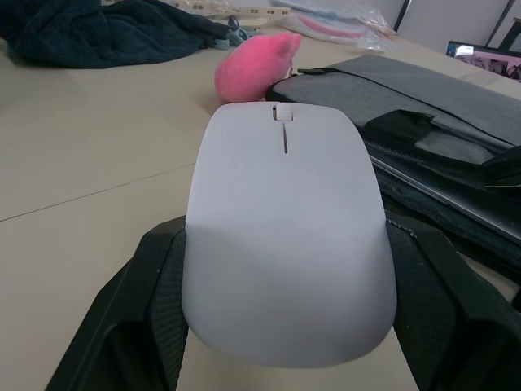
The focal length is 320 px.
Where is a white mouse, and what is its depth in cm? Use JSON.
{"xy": [288, 278], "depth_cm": 7.5}
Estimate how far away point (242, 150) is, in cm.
9.8
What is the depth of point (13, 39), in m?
0.33
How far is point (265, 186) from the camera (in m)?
0.09
